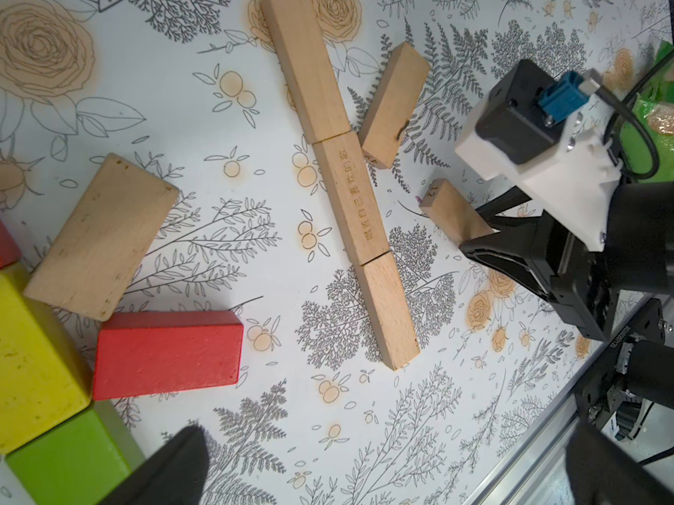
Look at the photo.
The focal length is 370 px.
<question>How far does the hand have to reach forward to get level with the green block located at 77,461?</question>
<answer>31 millimetres.</answer>
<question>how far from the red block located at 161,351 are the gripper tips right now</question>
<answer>118 millimetres.</answer>
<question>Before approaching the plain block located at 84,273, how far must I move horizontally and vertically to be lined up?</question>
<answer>117 millimetres to the left, 8 millimetres up.</answer>
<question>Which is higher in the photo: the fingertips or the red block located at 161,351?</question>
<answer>The red block located at 161,351.</answer>
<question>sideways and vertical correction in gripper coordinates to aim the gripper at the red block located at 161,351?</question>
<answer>97 millimetres to the left, 30 millimetres down.</answer>
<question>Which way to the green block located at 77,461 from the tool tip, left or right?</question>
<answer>Left.</answer>
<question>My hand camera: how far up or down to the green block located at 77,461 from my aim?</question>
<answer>56 millimetres down.</answer>
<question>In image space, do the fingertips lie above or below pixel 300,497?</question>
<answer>Above.</answer>
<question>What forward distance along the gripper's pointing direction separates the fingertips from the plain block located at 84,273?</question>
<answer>61 millimetres.</answer>
